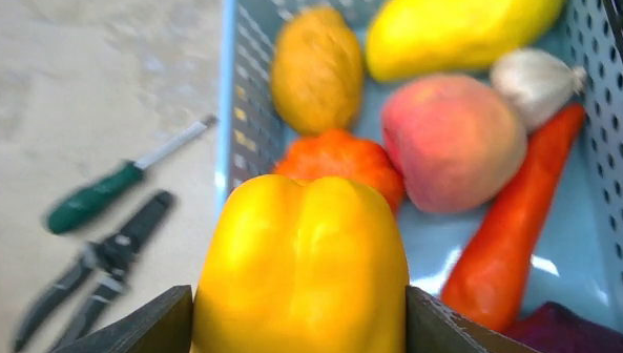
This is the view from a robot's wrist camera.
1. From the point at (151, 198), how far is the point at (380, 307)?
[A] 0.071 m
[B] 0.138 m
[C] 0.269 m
C
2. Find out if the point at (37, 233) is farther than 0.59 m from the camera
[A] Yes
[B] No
B
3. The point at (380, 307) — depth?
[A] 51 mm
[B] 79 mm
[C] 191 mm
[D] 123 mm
D
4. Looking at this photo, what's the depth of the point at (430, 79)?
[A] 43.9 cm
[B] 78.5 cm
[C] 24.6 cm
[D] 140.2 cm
C
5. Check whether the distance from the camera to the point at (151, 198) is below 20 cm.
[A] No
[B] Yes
A
